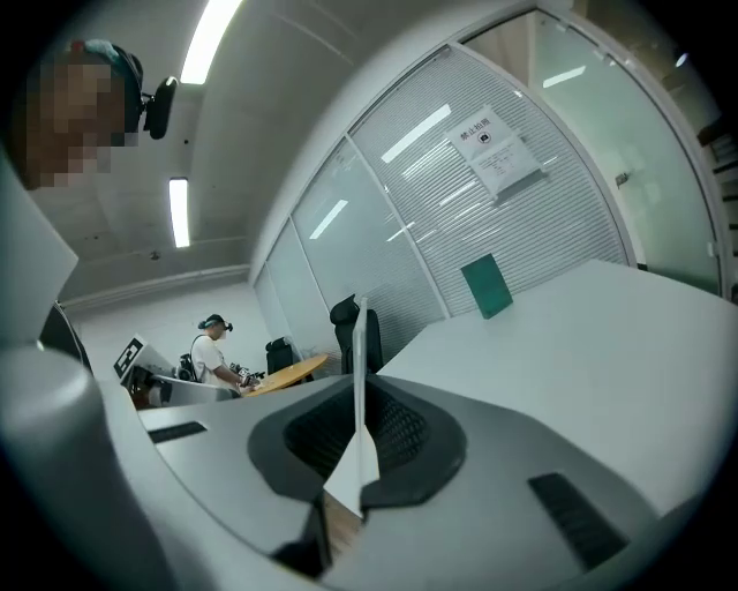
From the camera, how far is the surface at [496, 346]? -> 44.5 centimeters
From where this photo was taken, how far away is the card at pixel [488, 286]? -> 68.5 centimeters
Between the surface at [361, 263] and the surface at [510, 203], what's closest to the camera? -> the surface at [510, 203]
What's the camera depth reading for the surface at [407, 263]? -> 114.6 centimeters
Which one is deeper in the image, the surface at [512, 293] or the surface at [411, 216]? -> the surface at [411, 216]
